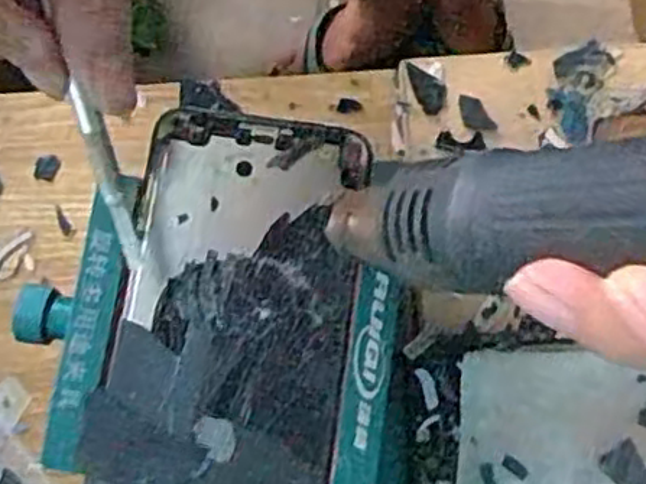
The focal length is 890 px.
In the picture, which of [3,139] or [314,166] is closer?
[314,166]

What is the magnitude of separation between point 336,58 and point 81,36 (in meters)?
0.82

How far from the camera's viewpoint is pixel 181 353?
0.29 meters

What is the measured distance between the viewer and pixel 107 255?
0.30m

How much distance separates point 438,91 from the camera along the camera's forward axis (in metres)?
0.37

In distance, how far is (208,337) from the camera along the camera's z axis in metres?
0.29

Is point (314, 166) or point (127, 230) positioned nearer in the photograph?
point (127, 230)

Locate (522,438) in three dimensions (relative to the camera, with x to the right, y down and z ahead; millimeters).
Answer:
(71, 70, 316)

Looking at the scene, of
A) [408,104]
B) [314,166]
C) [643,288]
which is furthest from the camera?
[408,104]

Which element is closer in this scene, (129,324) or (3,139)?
(129,324)

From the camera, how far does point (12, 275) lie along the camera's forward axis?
37.1 cm

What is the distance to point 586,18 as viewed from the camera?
1.17 metres

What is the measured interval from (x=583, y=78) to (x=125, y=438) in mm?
230

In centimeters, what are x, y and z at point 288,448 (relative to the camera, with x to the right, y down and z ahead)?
(-1.1, 6.6, 28.8)

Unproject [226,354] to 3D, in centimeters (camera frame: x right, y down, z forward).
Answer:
(-3.2, 3.7, 29.4)

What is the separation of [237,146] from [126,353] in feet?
0.26

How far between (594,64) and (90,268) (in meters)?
0.22

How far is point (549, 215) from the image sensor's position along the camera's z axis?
0.18m

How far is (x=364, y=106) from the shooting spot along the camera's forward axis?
375 mm

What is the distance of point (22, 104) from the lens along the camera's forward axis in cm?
38.6

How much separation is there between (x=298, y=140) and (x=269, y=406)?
90 millimetres

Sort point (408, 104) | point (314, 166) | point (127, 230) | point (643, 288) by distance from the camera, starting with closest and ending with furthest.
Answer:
point (643, 288) < point (127, 230) < point (314, 166) < point (408, 104)

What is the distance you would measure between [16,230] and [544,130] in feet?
0.73
